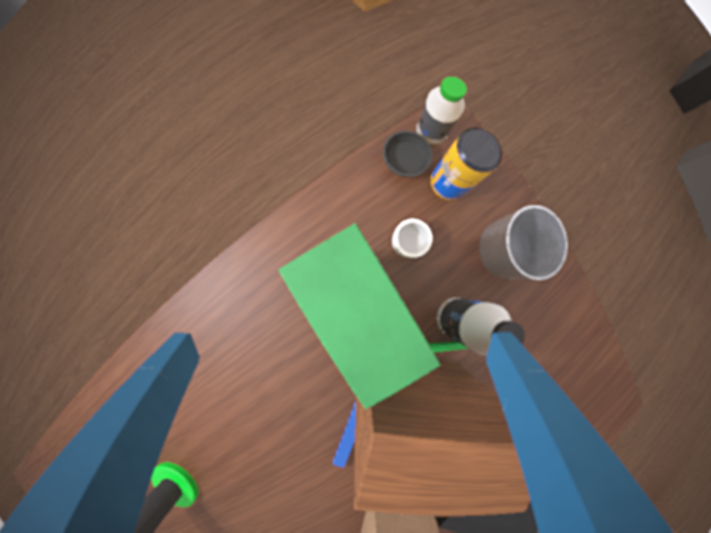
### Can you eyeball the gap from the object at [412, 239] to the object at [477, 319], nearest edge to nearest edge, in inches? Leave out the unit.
3

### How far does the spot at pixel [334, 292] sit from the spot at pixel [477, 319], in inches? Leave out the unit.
7

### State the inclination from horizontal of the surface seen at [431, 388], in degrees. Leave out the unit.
90

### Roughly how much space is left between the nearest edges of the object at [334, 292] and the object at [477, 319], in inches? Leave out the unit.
2

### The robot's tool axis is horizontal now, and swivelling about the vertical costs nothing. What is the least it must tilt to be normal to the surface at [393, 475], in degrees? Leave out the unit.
90

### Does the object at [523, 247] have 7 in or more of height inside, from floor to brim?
no

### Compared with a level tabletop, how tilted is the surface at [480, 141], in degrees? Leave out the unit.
0

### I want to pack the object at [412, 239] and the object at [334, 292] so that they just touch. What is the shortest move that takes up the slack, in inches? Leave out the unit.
2

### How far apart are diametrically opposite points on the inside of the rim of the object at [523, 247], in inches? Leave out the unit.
3

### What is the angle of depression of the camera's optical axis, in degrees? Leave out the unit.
88

